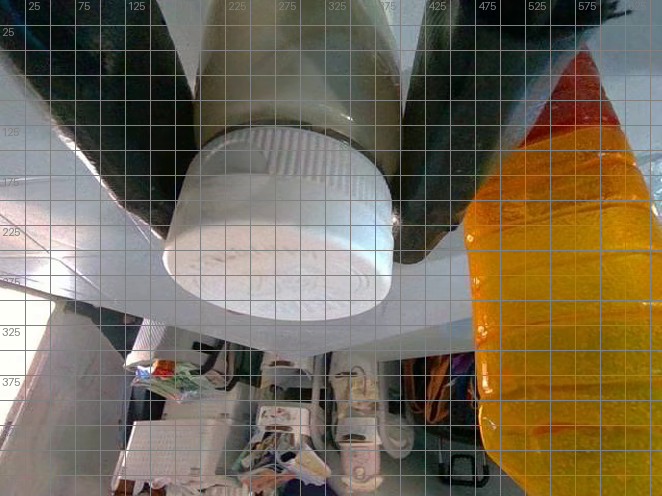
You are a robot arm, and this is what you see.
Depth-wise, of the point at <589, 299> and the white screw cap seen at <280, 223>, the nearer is the white screw cap seen at <280, 223>.
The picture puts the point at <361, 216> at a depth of six centimetres.
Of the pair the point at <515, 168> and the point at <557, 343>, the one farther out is the point at <515, 168>.
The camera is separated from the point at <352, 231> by six centimetres.
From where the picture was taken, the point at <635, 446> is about nine centimetres away.
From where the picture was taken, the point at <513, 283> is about twelve centimetres away.
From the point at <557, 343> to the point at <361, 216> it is eight centimetres.
